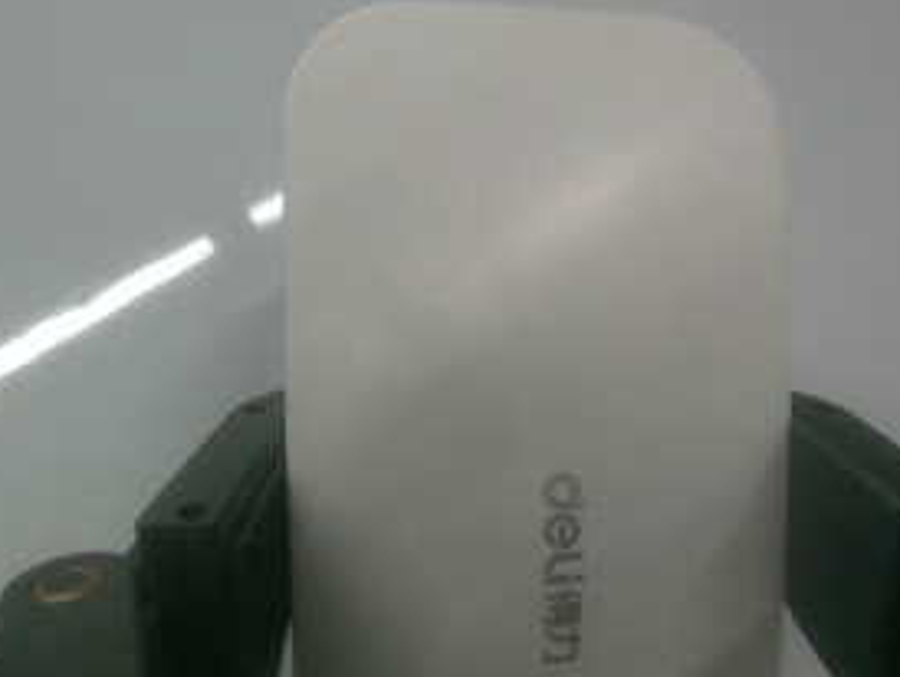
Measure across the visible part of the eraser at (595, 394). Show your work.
Physical size ~ 6.2 cm
Edge pixels: (287, 394), (789, 394)
Size in pixels = 789 - 287 = 502 px
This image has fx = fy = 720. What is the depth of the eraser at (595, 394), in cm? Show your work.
Depth = focal length * physical size / size in pixels = 720 * 6.2 / 502 = 8.9 cm
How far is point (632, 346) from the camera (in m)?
0.084
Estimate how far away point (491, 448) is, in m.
0.082
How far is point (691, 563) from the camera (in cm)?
8.6
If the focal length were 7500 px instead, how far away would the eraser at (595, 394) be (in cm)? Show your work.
Depth = focal length * physical size / size in pixels = 7500 * 6.2 / 502 = 92.6 cm
